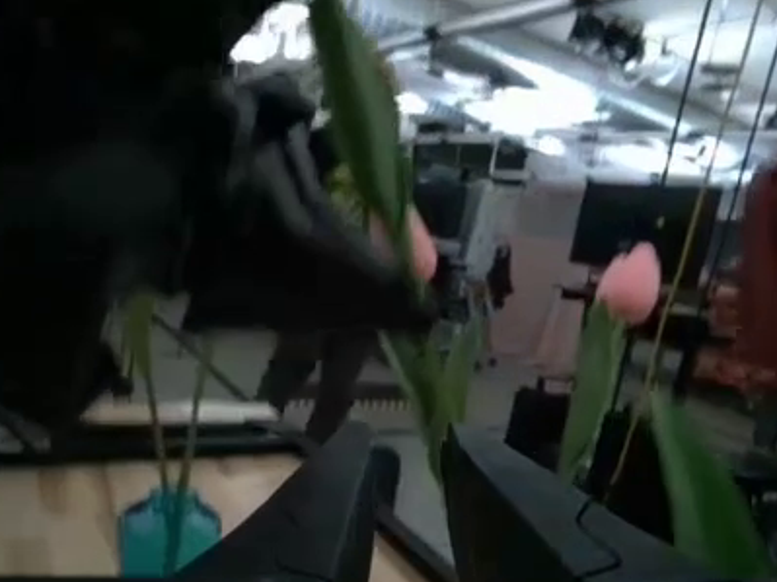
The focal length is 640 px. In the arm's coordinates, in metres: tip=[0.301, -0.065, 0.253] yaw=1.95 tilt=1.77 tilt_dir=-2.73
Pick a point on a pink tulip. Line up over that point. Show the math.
Pink tulip: pixel (629, 285)
Going straight down, the gripper lands: below the picture
Offset right in the picture ≈ 0.141 m
Offset up in the picture ≈ 0.245 m
Picture right, in the arm's axes = (cos(yaw), sin(yaw)) = (cos(1.95), sin(1.95)) = (-0.370, 0.929)
Picture up, in the arm's axes = (-sin(yaw), cos(yaw)) = (-0.929, -0.370)
Move = offset right × picture right + offset up × picture up = 0.141 × (-0.370, 0.929) + 0.245 × (-0.929, -0.370) = (-0.280, 0.040) m
New position = tip + move = (0.301, -0.065) + (-0.280, 0.040) = (0.021, -0.025) m
Length of the move = √((-0.280)² + 0.040²) = 0.283 m
Lined up to begin with (within 0.02 m)? 0.283 ≥ 0.02, so no
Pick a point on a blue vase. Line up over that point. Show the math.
Blue vase: pixel (145, 530)
Going straight down, the gripper lands: below the picture
Offset right in the picture ≈ -0.123 m
Offset up in the picture ≈ 0.296 m
Picture right, in the arm's axes = (cos(yaw), sin(yaw)) = (cos(1.95), sin(1.95)) = (-0.370, 0.929)
Picture up, in the arm's axes = (-sin(yaw), cos(yaw)) = (-0.929, -0.370)
Move = offset right × picture right + offset up × picture up = -0.123 × (-0.370, 0.929) + 0.296 × (-0.929, -0.370) = (-0.229, -0.224) m
New position = tip + move = (0.301, -0.065) + (-0.229, -0.224) = (0.072, -0.289) m
Length of the move = √((-0.229)² + (-0.224)²) = 0.320 m
Lined up to begin with (within 0.02 m)? 0.320 ≥ 0.02, so no
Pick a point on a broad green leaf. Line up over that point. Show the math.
Broad green leaf: pixel (600, 355)
Going straight down, the gripper lands: below the picture
Offset right in the picture ≈ 0.125 m
Offset up in the picture ≈ 0.228 m
Picture right, in the arm's axes = (cos(yaw), sin(yaw)) = (cos(1.95), sin(1.95)) = (-0.370, 0.929)
Picture up, in the arm's axes = (-sin(yaw), cos(yaw)) = (-0.929, -0.370)
Move = offset right × picture right + offset up × picture up = 0.125 × (-0.370, 0.929) + 0.228 × (-0.929, -0.370) = (-0.258, 0.032) m
New position = tip + move = (0.301, -0.065) + (-0.258, 0.032) = (0.043, -0.033) m
Length of the move = √((-0.258)² + 0.032²) = 0.260 m
Lined up to begin with (within 0.02 m)? 0.260 ≥ 0.02, so no
